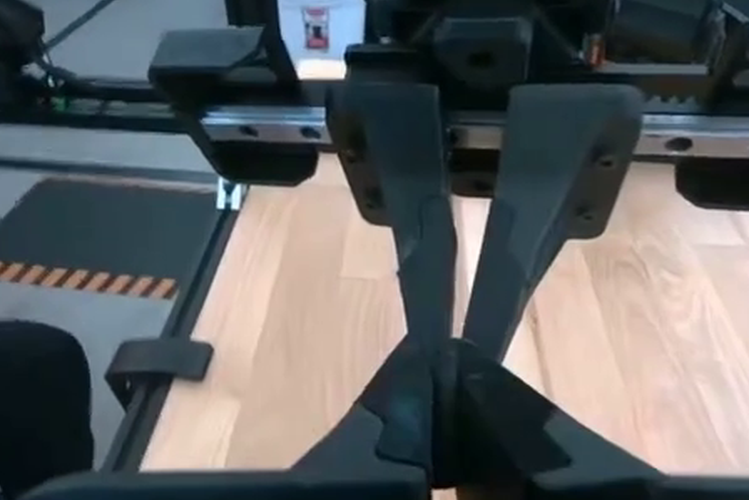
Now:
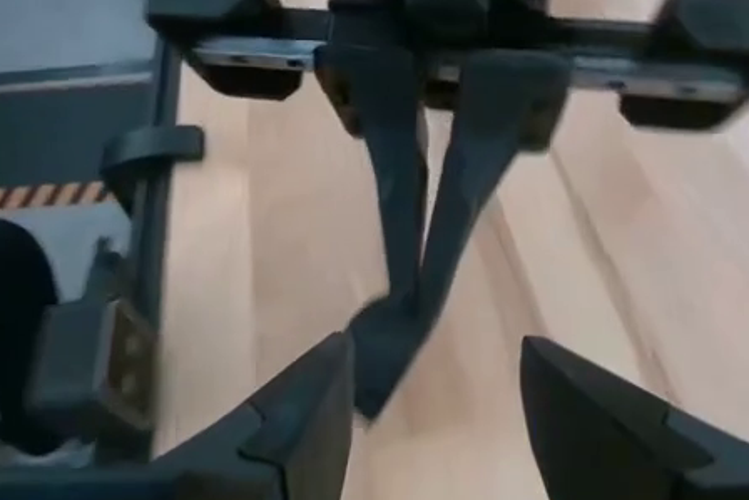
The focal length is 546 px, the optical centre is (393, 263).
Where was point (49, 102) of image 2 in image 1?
[151, 199]
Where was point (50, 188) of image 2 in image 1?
[128, 278]
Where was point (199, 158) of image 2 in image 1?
[200, 377]
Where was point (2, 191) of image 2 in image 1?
[86, 274]
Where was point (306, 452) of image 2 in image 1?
on the gripper
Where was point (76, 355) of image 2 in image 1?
out of view
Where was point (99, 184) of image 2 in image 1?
[171, 283]
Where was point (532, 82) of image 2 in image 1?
moved
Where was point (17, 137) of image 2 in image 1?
[115, 226]
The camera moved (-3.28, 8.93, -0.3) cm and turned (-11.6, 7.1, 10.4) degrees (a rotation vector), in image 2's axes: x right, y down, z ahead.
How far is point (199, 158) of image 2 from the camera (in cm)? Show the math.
In image 1: (200, 377)
Lens distortion: small
Corrected for the turn = (200, 377) rotated by (11.6, -7.1, -10.4) degrees = (142, 308)
Disparity in y = 308 − 158 = 150 px
Pixels from centre = 308 − 263 = 45 px
Depth = (focal length × move down − pixels from centre × move ahead) / disparity = (546 × 8.93 − 45 × (-0.3)) / 150 = (4875.78 − (-13.5)) / 150 = 4889.28 / 150 = 32.6 cm
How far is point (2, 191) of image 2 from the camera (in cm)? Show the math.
In image 1: (86, 274)
Lens distortion: small
Corrected for the turn = (86, 274) rotated by (11.6, -7.1, -10.4) degrees = (-15, 227)
Disparity in y = 227 − 191 = 36 px
Pixels from centre = 227 − 263 = -36 px
Depth = (focal length × move down − pixels from centre × move ahead) / disparity = (546 × 8.93 − (-36) × (-0.3)) / 36 = (4875.78 − 10.8) / 36 = 4864.98 / 36 = 135.1 cm
